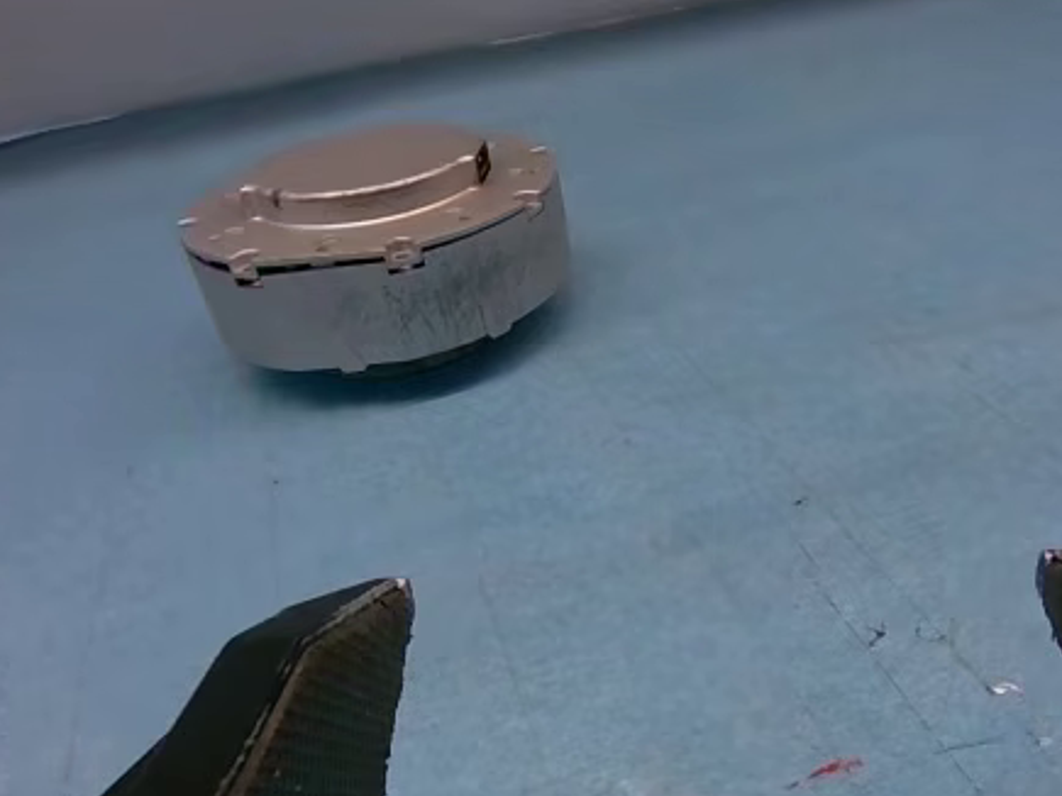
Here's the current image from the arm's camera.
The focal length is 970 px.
Give your best guess for how wide the round grey motor housing is.
Answer:
8.7cm
Depth of the round grey motor housing from the viewer?
Answer:
21.0cm
